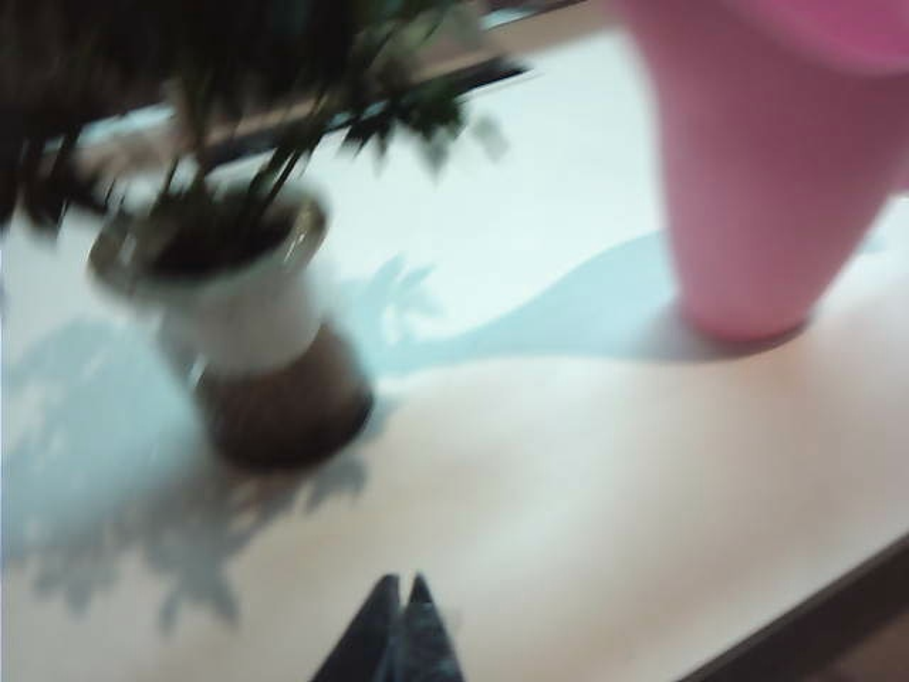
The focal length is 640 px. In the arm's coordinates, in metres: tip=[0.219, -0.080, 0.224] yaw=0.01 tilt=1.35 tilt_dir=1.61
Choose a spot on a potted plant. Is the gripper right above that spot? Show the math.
Potted plant: pixel (216, 256)
Spot straight below the gripper: below the image
Offset right in the image ≈ -0.119 m
Offset up in the image ≈ 0.204 m
Image right, in the arm's axes = (cos(yaw), sin(yaw)) = (cos(0.01), sin(0.01)) = (1.000, 0.010)
Image up, in the arm's axes = (-sin(yaw), cos(yaw)) = (-0.010, 1.000)
Move = offset right × image right + offset up × image up = -0.119 × (1.000, 0.010) + 0.204 × (-0.010, 1.000) = (-0.121, 0.203) m
New position = tip + move = (0.219, -0.080) + (-0.121, 0.203) = (0.098, 0.123) m
Distance to move = √((-0.121)² + 0.203²) = 0.236 m
Lined up (within 0.02 m)? 0.236 ≥ 0.02, so no
